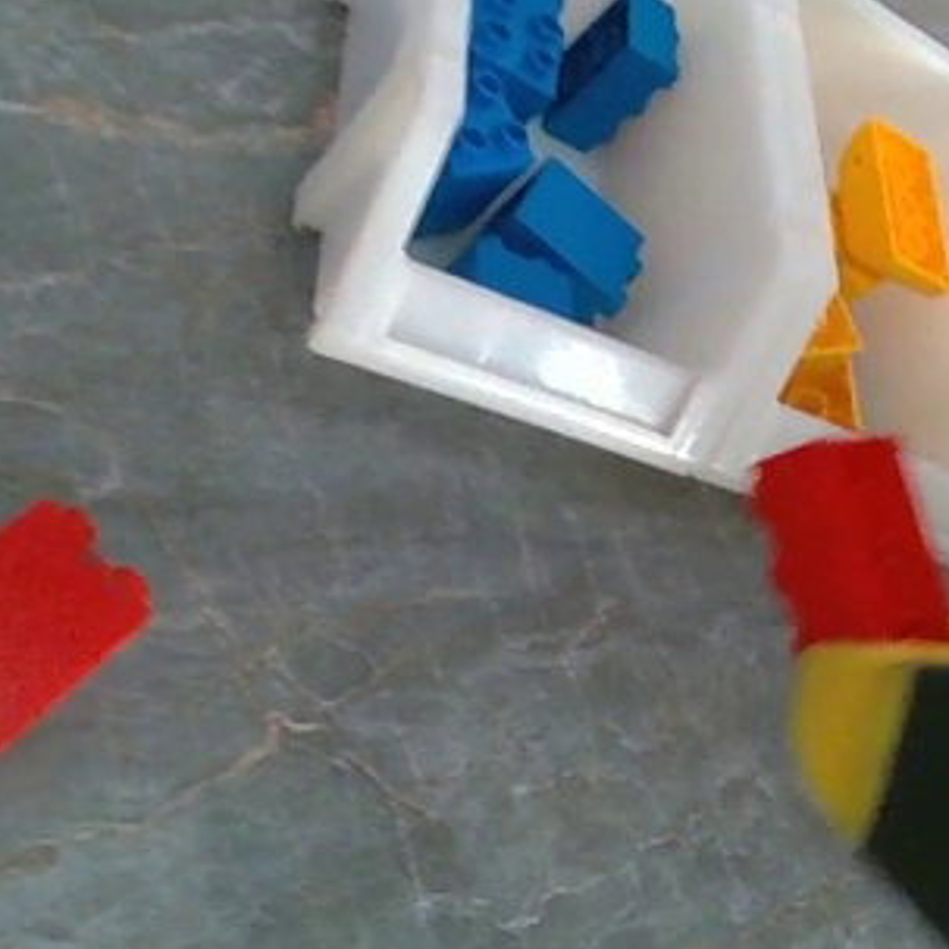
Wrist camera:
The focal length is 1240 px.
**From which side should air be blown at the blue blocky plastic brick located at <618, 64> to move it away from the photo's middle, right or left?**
Left

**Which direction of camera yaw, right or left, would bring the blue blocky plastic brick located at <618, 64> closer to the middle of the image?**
Right

